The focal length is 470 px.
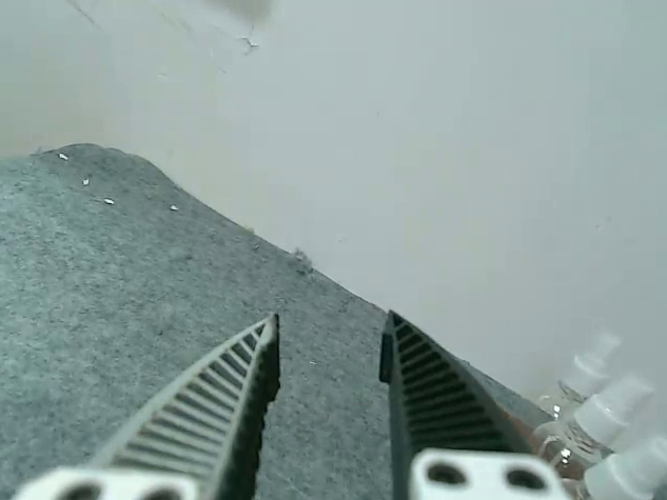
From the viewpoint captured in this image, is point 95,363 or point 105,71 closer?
point 95,363

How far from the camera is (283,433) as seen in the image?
32.3cm

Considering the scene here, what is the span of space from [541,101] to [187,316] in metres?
0.351

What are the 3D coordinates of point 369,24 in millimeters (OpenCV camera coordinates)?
(34, -211, 448)

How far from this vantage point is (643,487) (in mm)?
208

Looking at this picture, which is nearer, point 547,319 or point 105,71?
point 547,319

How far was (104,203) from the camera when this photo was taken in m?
0.485

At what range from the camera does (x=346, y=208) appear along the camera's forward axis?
50.9 centimetres

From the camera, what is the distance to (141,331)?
0.354 meters

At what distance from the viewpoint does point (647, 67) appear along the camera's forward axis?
378 mm

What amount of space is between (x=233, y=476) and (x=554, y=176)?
0.417 metres

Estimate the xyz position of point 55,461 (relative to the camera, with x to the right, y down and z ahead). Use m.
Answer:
(-0.146, 0.111, 0.248)

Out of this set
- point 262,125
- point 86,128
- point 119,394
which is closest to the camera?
point 119,394

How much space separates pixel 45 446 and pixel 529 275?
40.7 centimetres

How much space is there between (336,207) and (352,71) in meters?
0.138

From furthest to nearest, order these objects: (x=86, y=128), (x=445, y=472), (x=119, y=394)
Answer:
(x=86, y=128), (x=119, y=394), (x=445, y=472)

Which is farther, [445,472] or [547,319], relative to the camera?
[547,319]

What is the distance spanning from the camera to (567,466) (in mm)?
277

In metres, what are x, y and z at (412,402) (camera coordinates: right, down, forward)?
(0.017, 0.032, 0.100)

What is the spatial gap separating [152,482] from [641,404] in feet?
0.887

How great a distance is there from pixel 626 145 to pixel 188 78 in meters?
0.442

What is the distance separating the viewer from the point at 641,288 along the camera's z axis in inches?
16.75

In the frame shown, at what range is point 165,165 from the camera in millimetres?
582
